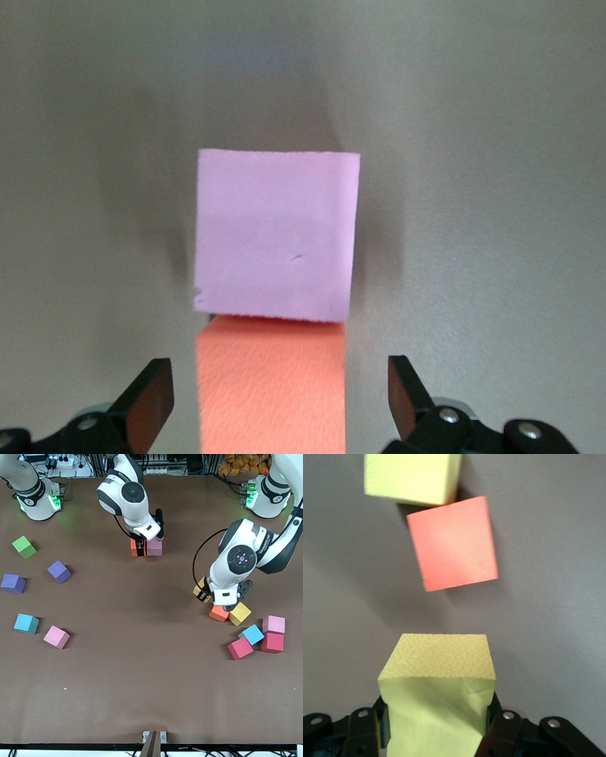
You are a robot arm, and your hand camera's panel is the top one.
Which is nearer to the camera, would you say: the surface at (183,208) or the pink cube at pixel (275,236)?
pink cube at pixel (275,236)

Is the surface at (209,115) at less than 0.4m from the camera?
yes

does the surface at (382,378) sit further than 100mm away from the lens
yes

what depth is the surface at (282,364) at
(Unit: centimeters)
13.8

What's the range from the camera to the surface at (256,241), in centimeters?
13.6

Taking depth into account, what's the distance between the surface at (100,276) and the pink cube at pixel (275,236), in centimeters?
13.1

